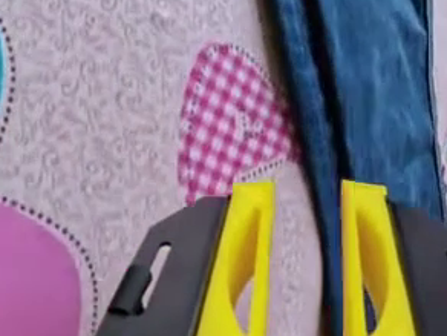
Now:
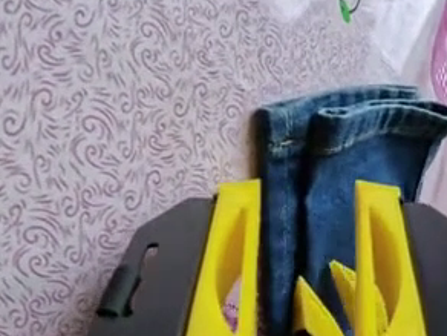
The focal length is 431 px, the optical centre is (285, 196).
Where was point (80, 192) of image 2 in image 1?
out of view
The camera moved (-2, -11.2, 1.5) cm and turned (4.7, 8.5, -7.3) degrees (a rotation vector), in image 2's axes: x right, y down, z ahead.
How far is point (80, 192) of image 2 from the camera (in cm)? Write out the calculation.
Match in image 1: out of view, so can't triangulate
Depth by eye ≈ 13.4 cm
